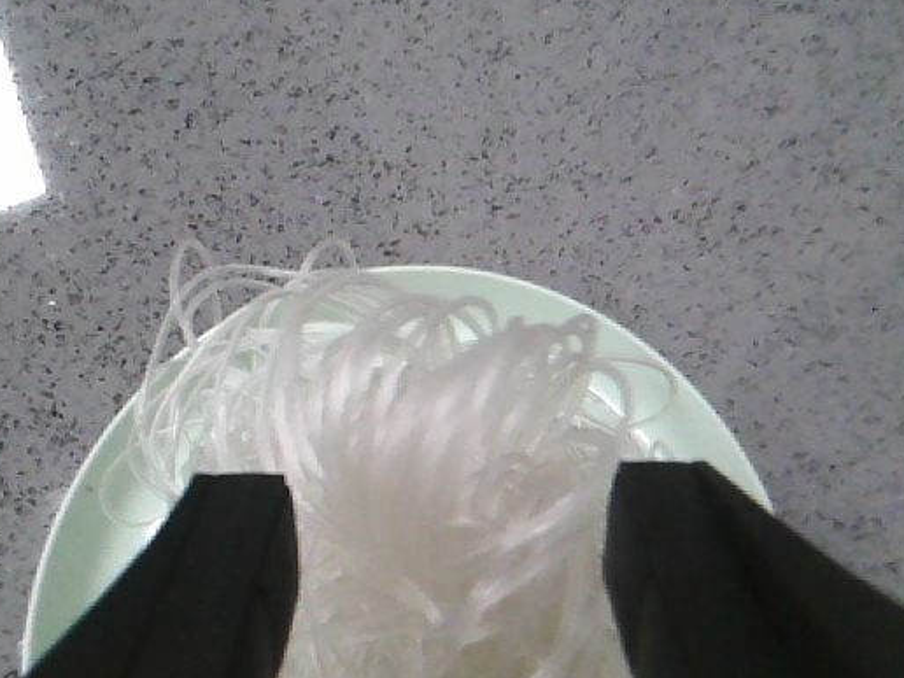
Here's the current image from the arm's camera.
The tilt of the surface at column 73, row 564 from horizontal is 45 degrees.
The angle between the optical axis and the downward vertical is 23 degrees.
